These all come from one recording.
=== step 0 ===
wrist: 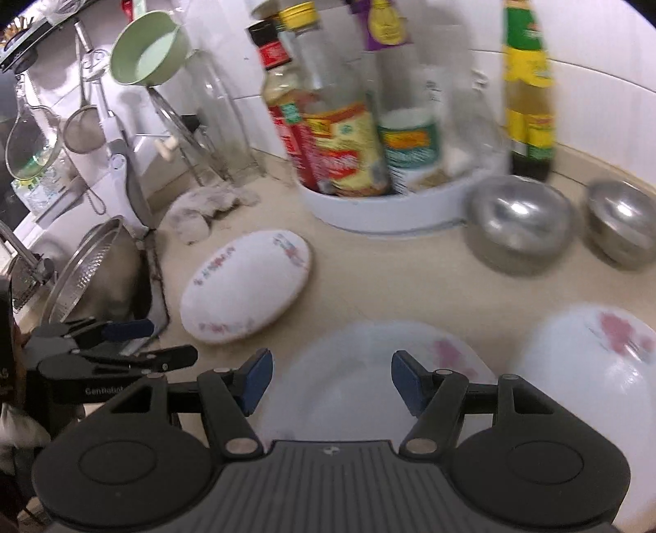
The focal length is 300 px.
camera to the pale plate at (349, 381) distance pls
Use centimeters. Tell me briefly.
23.2 cm or so.
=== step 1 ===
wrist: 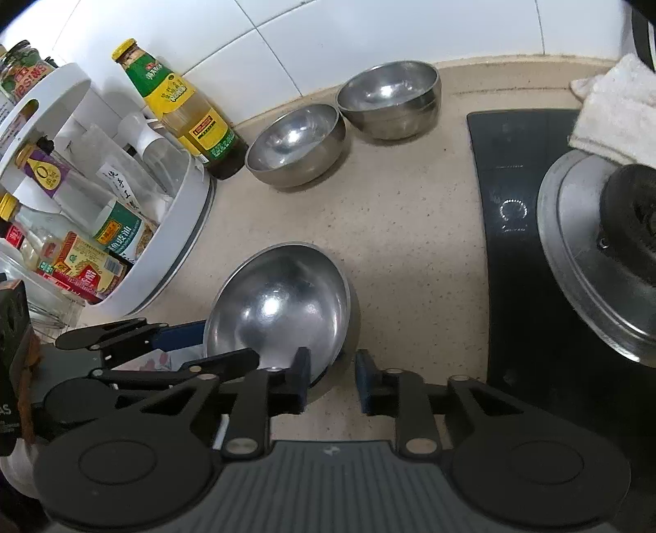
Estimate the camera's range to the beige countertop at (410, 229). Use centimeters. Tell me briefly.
It's about 24.5 cm away.
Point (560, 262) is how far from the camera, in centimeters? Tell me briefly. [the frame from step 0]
Close to 24.4 cm.
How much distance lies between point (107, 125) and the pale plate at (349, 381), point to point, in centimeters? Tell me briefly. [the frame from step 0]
I'd say 64.9 cm.
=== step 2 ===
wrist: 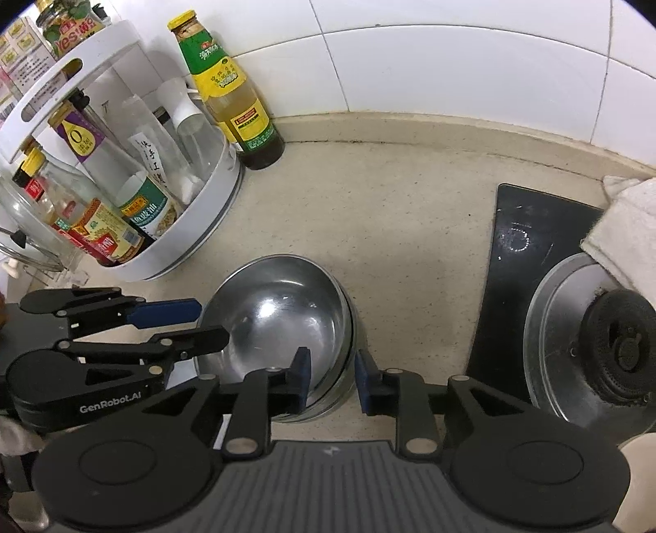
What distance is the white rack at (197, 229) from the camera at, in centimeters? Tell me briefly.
Somewhere near 37.7 cm.
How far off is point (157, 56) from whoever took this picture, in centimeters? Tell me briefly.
Depth: 35.0 cm.
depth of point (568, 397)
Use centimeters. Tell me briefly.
Looks like 17.9 cm.
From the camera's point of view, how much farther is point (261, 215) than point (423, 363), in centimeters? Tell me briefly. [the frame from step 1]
15.1 cm, approximately.
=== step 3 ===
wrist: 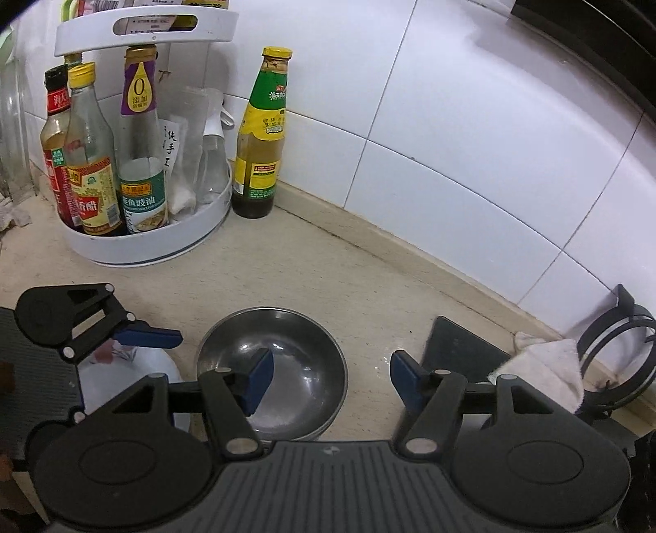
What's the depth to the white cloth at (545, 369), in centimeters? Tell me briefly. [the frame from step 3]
Somewhere near 37.3 cm.
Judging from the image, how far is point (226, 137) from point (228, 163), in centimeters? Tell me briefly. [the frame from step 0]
Straight line: 5.5 cm.
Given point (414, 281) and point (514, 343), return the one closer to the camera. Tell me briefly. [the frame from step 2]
I'd say point (514, 343).
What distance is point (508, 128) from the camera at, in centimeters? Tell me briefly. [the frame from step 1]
The camera is 24.0 cm from point (508, 128).
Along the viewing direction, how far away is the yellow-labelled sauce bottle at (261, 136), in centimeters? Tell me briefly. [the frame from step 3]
Roughly 37.7 cm from the viewpoint.
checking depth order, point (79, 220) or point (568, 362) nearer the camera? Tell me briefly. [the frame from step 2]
Point (568, 362) is nearer the lens.
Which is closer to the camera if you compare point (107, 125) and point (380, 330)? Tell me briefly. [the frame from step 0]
The nearer one is point (380, 330).
